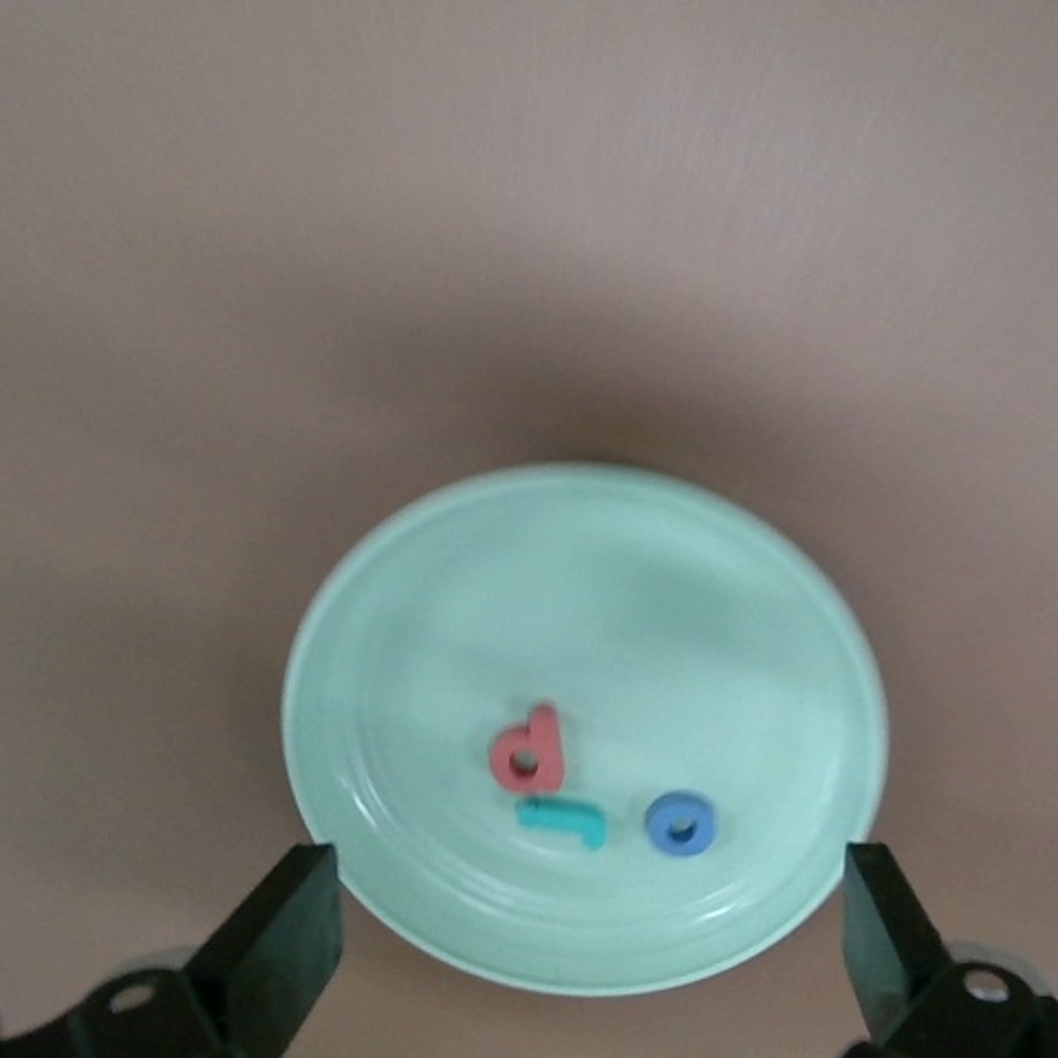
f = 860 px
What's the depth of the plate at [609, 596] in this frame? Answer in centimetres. 28.5
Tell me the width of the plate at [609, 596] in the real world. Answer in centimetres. 19.4
